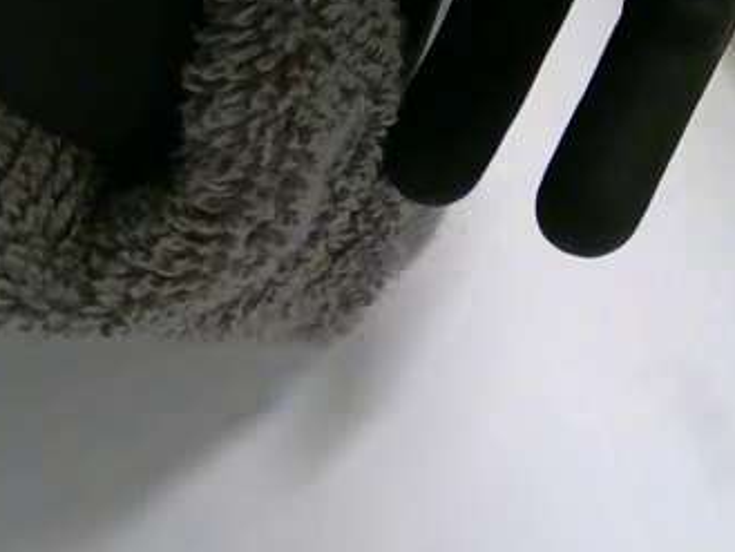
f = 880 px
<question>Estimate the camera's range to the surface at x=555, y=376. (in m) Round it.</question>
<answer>approximately 0.25m</answer>
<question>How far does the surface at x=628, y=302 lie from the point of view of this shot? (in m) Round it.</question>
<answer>approximately 0.31m</answer>
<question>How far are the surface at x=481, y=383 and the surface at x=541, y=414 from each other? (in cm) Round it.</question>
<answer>approximately 2cm</answer>
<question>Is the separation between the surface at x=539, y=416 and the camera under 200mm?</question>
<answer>no</answer>
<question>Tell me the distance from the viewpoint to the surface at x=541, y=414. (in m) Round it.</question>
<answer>approximately 0.24m</answer>
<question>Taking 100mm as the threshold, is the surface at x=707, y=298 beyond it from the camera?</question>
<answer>yes</answer>
